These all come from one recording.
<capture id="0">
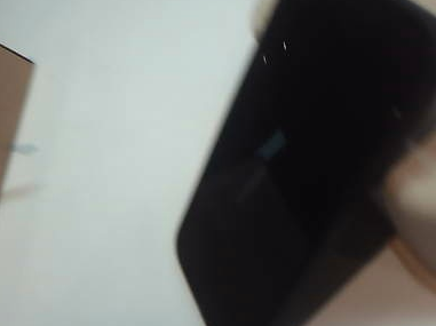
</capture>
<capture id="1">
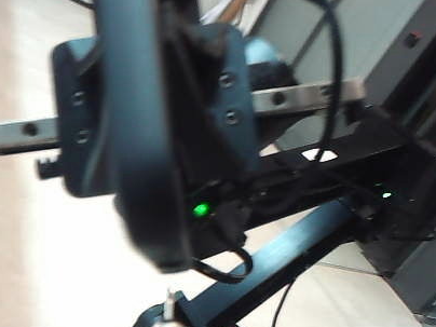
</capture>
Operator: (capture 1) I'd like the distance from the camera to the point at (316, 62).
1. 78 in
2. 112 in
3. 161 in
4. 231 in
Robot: 3.
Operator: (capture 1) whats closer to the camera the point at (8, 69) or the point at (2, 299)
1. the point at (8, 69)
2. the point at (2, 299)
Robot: 2.
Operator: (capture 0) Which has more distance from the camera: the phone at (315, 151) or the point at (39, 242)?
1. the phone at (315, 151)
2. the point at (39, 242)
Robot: 2.
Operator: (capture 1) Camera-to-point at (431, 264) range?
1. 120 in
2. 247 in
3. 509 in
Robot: 1.
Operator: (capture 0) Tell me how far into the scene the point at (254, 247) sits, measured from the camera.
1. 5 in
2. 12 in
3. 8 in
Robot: 3.
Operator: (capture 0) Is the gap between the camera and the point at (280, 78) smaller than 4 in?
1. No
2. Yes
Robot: 1.
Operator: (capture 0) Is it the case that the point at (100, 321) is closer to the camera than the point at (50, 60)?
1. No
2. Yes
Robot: 2.
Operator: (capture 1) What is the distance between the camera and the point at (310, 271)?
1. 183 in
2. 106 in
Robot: 2.
